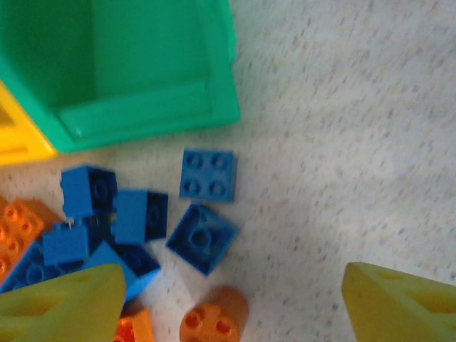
### Would the gripper's fingertips need to travel 2 inches or less in a straight line to reach the tilted blue brick seen at column 202, row 239?
No

### To reach the four-stud blue brick seen at column 208, row 175, which vertical direction in the picture must the tilted blue brick seen at column 202, row 239 travel?
up

### Horizontally, does moving the gripper right lead toward the four-stud blue brick seen at column 208, row 175?
No

